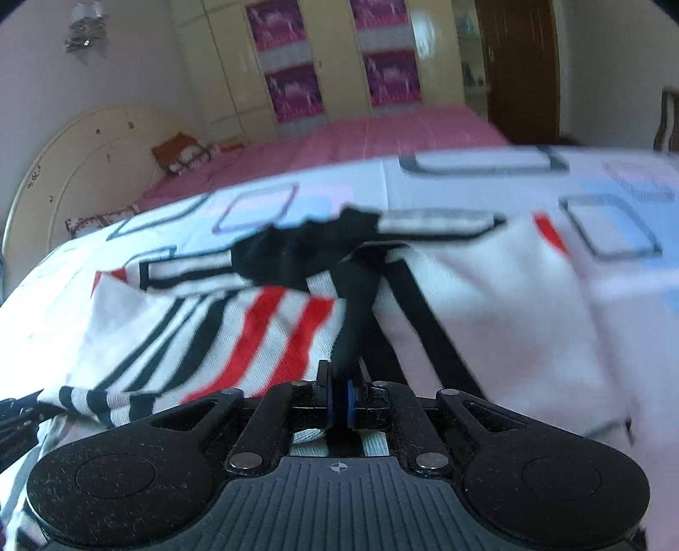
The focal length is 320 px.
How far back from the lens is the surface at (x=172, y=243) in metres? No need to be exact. Maybe 0.4 meters.
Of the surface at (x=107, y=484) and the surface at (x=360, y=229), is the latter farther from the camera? yes
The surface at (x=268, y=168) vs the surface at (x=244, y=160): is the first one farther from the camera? no
